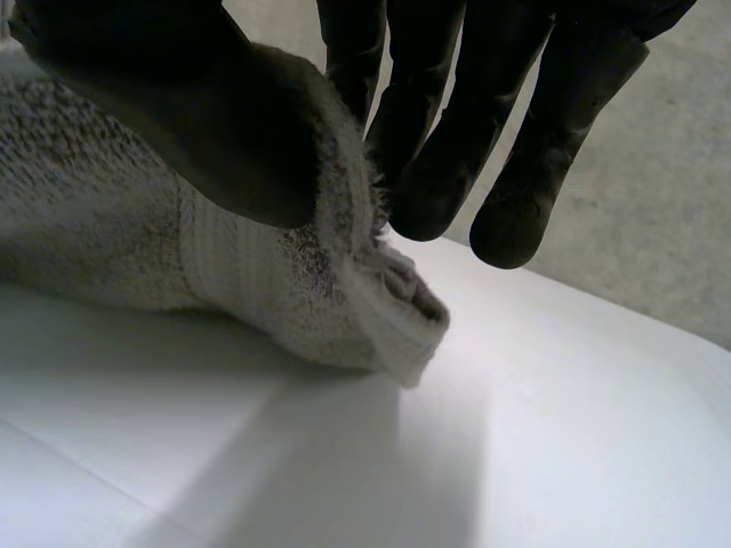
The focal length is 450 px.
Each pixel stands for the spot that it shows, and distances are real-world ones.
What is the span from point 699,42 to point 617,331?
1.102 feet

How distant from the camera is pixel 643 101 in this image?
0.528 metres

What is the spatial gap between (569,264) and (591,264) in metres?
0.027

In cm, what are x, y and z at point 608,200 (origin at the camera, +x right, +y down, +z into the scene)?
(31.2, -8.9, 56.6)

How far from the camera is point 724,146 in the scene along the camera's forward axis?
0.516 m

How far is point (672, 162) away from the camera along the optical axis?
0.535m

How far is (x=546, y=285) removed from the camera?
0.569 metres

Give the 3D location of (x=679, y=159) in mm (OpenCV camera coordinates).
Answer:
(379, -133, 532)

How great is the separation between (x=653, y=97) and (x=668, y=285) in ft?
0.765

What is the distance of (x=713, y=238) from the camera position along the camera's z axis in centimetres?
54.2

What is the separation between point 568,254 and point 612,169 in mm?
118

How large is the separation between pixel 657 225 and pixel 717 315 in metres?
0.138

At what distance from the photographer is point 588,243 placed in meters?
0.586

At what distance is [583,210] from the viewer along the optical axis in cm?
57.8

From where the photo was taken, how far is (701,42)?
0.498m

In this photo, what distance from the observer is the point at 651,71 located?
51.8cm

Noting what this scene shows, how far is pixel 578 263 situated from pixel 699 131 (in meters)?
0.200

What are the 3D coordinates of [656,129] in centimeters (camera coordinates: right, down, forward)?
(35.1, -16.8, 53.1)
